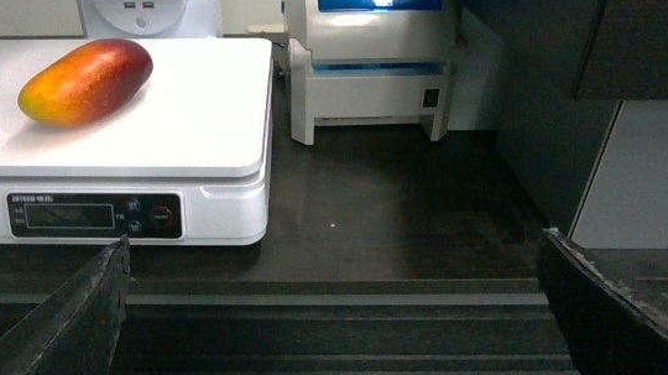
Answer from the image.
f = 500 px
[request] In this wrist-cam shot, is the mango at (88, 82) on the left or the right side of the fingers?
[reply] left
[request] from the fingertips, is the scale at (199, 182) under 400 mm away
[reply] Yes.
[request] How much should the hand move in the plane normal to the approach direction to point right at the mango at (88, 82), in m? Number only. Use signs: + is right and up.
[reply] -0.165, -0.086
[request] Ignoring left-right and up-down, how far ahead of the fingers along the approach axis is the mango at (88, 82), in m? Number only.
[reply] 0.284
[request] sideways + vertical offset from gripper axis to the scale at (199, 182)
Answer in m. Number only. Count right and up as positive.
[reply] -0.073, -0.142
